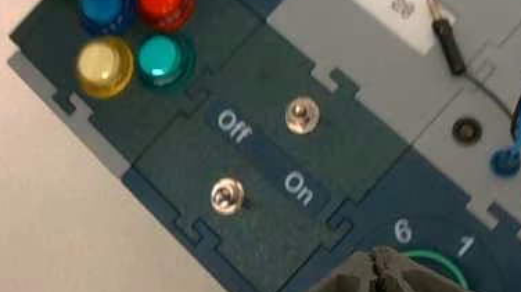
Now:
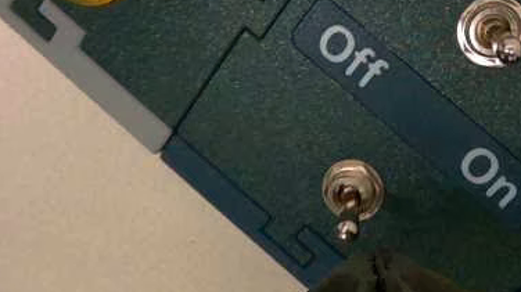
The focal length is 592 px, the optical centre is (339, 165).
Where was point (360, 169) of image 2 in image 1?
[232, 184]
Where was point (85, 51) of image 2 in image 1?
[90, 121]
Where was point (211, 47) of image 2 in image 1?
[161, 120]
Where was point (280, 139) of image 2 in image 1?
[191, 168]
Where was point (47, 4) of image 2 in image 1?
[74, 96]
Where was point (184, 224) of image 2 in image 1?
[116, 280]
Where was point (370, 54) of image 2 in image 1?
[243, 125]
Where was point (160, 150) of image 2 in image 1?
[121, 176]
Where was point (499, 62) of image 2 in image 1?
[305, 130]
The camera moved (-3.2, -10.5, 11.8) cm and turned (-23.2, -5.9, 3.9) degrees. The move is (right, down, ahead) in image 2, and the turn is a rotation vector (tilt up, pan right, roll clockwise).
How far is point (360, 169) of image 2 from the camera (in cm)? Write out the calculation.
In image 1: (232, 184)
Lens distortion: small
With the camera's turn undone = (232, 184) rotated by (23.2, 5.9, -3.9) degrees = (283, -59)
Disparity in y = -59 - 169 = -228 px
Pixels from centre = -59 - 165 = -224 px
Depth = (focal length × move down - pixels from centre × move ahead) / disparity = (592 × (-10.5) - (-224) × 11.8) / (-228) = (-6216 - (-2643.2)) / (-228) = -3572.8 / (-228) = 15.7 cm
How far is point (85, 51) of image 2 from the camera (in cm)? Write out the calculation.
In image 1: (90, 121)
Lens distortion: small
With the camera's turn undone = (90, 121) rotated by (23.2, 5.9, -3.9) degrees = (125, -118)
Disparity in y = -118 - 51 = -169 px
Pixels from centre = -118 - 165 = -283 px
Depth = (focal length × move down - pixels from centre × move ahead) / disparity = (592 × (-10.5) - (-283) × 11.8) / (-169) = (-6216 - (-3339.4)) / (-169) = -2876.6 / (-169) = 17.0 cm
